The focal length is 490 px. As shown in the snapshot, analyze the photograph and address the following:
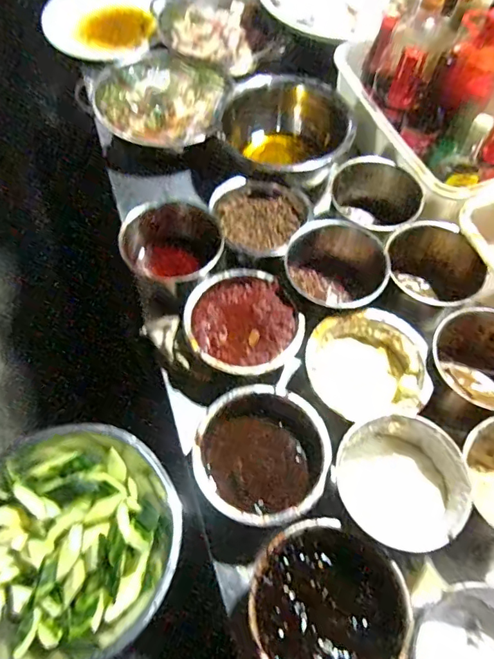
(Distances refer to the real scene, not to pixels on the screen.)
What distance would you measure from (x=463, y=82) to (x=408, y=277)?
31.0 cm

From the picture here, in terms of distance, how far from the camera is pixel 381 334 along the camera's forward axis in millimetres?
731

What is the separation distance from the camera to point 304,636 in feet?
1.788

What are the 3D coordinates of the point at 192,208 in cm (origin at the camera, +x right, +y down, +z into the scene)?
(-8.6, -18.9, 76.2)

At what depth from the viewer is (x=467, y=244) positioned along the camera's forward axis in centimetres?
75.8

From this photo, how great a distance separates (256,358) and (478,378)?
348 millimetres

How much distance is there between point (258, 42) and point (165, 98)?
29.3 cm

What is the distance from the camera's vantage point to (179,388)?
0.711 metres

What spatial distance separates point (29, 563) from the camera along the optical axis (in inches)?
16.64

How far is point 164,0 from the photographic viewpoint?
1135mm

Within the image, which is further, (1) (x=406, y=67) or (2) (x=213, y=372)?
(1) (x=406, y=67)

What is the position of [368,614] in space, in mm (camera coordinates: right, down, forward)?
(139, 326, 555)

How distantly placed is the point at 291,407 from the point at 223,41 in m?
0.882

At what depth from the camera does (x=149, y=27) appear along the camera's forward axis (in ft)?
3.729

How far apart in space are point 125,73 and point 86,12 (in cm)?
36.4

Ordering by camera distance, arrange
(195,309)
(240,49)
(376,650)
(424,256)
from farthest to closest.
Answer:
(240,49) > (424,256) > (195,309) > (376,650)

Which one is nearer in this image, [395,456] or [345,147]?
[395,456]

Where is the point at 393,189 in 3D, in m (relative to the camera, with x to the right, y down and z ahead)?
(0.256, -0.244, 0.850)

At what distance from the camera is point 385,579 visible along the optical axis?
1.860 feet

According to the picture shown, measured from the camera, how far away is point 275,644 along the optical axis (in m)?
0.537

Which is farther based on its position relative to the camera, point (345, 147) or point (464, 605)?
point (345, 147)

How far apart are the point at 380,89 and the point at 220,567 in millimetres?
824

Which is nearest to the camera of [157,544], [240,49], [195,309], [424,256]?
[157,544]
